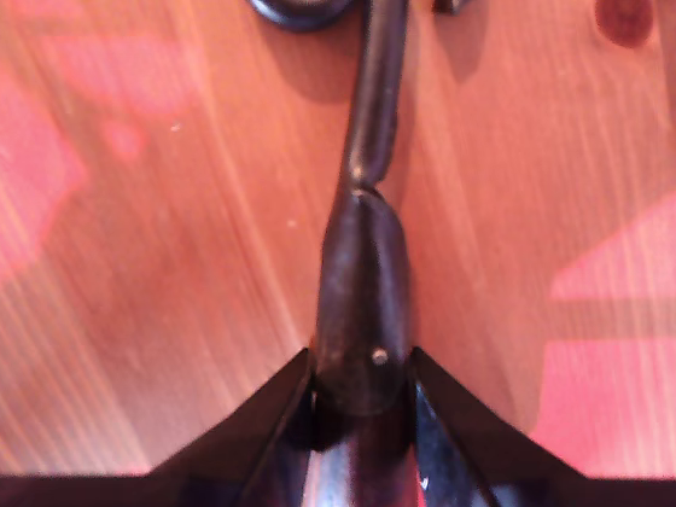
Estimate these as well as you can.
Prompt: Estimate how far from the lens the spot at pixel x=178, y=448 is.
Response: roughly 0.146 meters

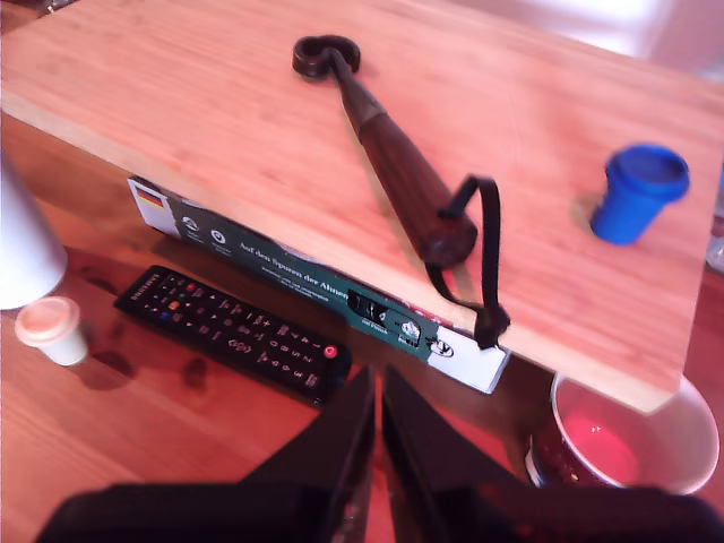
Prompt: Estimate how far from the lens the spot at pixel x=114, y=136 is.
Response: roughly 0.301 meters

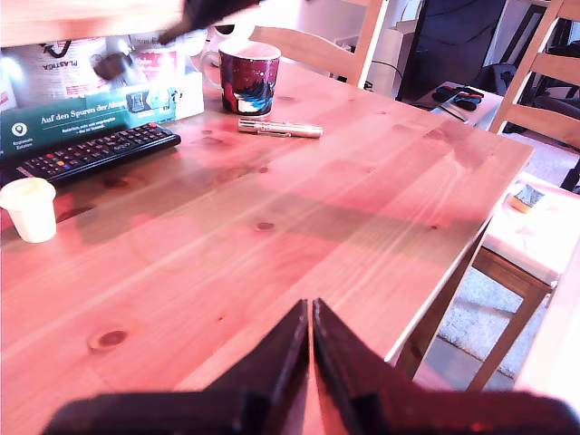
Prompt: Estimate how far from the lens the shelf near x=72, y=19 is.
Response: roughly 0.349 meters

